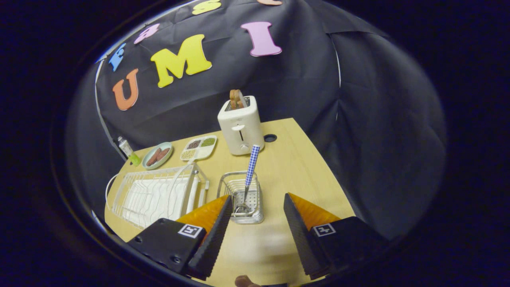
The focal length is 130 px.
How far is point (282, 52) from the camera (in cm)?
47.4
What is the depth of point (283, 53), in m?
0.47
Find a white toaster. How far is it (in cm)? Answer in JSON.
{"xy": [240, 120], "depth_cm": 34.1}
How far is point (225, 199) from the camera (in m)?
0.13
